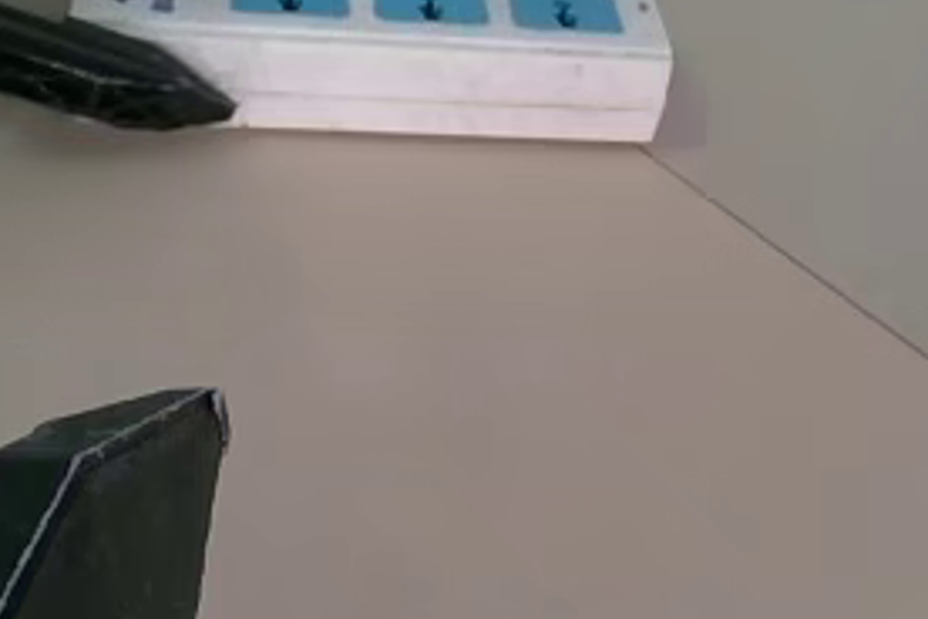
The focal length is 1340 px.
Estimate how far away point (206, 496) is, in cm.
10.1
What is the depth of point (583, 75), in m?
0.391
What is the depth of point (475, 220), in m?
0.374
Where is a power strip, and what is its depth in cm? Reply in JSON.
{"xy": [324, 35], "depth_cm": 37.1}
